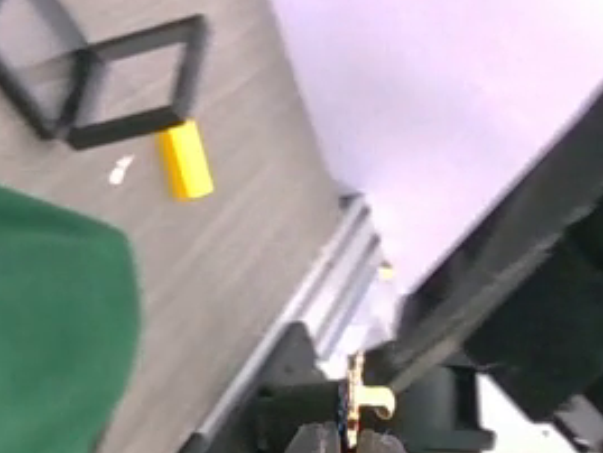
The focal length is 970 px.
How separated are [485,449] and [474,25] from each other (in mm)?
369

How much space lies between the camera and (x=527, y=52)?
78.1 cm

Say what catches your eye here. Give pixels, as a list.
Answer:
- brooch [370, 398]

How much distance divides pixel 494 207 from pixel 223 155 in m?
0.413

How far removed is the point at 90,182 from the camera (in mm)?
534

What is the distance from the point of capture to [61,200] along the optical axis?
507 millimetres

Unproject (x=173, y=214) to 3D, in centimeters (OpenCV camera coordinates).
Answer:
(-7.7, -0.6, 60.2)

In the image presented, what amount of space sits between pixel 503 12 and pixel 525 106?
0.261 ft

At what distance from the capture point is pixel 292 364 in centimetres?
68.4

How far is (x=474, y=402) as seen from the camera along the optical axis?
555mm

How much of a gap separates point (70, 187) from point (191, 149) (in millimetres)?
108

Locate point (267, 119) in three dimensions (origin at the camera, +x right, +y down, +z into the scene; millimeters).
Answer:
(-24, -80, 752)

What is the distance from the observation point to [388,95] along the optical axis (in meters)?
0.831

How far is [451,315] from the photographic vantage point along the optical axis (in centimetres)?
24.8

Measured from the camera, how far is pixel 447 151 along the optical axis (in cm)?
83.9
